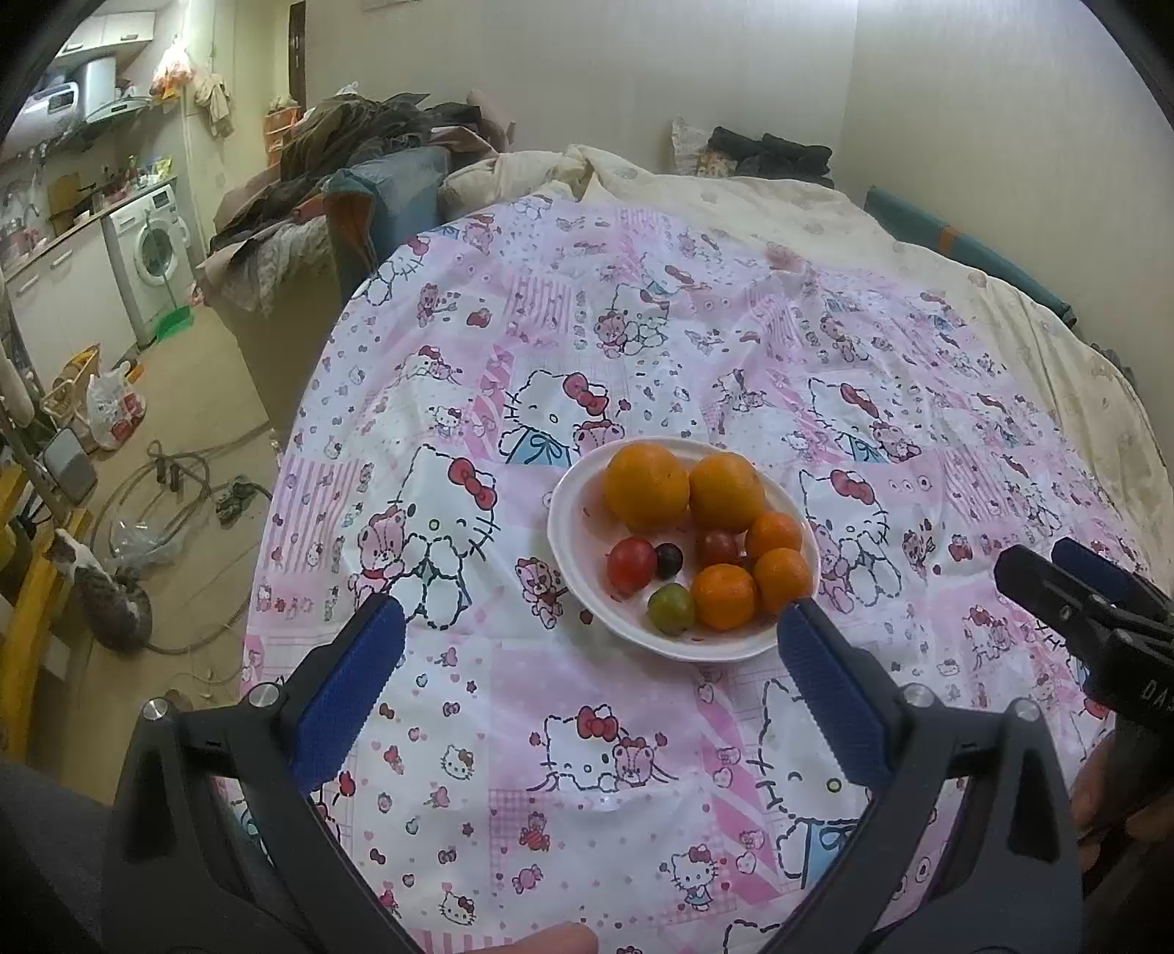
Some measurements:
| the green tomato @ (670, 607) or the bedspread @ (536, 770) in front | bedspread |
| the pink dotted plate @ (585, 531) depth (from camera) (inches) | 12 |
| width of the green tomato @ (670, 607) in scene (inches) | 1 |
